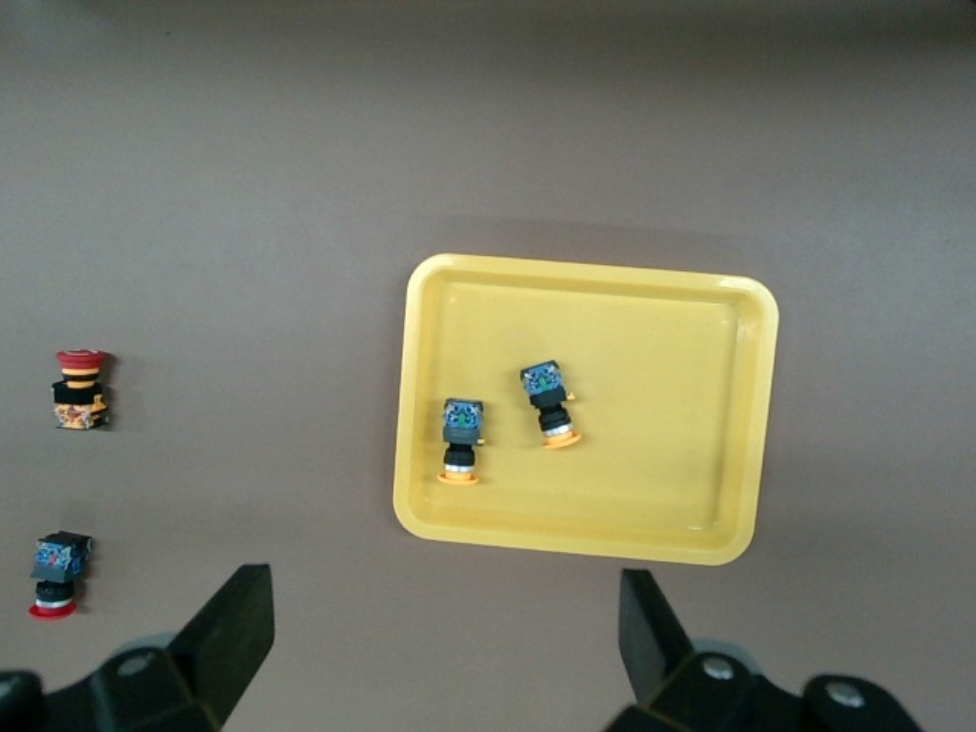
approach-axis distance from the jaw tips to the yellow tray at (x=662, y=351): 40 cm
the yellow tray lateral side vs the fingertips: right
Vertical direction from the tool axis to the yellow tray in wrist view: up
